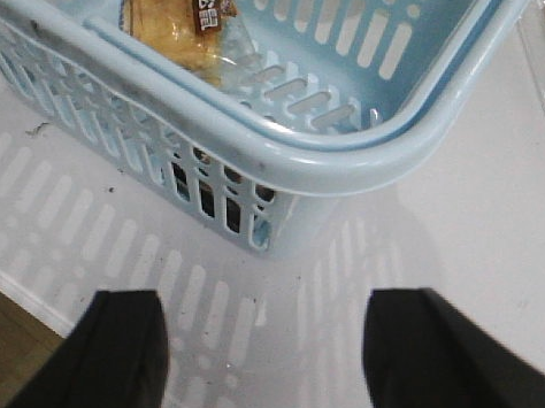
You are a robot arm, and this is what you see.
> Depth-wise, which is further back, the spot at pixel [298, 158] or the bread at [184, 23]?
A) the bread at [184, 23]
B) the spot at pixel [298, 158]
A)
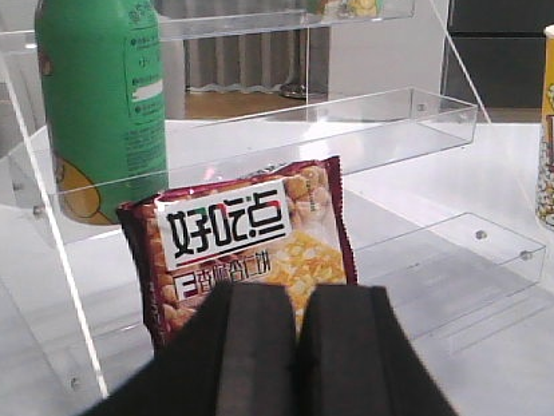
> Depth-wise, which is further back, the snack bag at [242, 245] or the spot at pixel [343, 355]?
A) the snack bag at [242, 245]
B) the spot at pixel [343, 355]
A)
